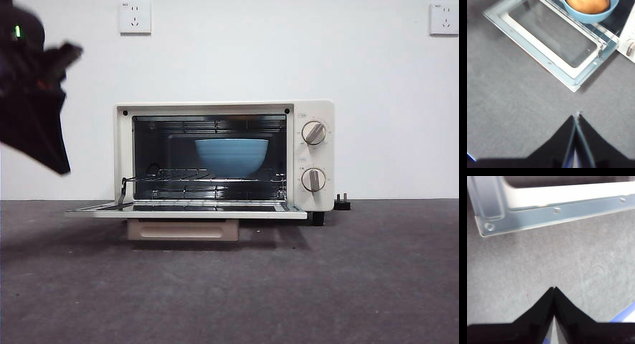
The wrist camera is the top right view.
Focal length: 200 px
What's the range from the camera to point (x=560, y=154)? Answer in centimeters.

8.3 centimeters.

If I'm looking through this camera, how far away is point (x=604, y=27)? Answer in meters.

0.480 meters.

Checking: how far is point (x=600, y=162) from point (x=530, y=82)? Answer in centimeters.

42.1 centimeters.

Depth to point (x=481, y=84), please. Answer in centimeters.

48.4 centimeters.

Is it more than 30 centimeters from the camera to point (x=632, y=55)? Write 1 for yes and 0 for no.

1

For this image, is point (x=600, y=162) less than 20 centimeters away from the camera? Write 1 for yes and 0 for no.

1

